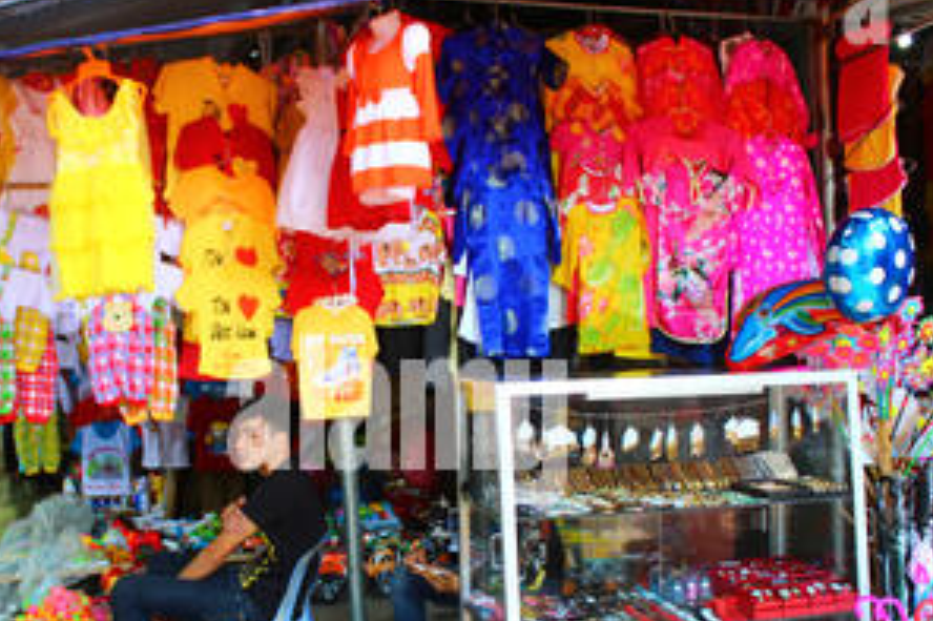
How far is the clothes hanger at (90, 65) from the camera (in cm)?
374.8
